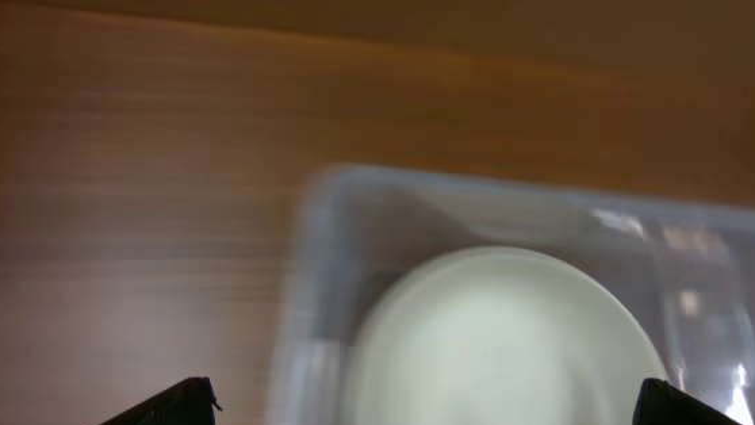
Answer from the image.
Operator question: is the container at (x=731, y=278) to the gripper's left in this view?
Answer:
No.
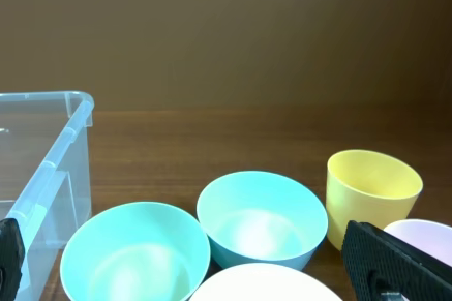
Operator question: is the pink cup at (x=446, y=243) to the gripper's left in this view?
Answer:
No.
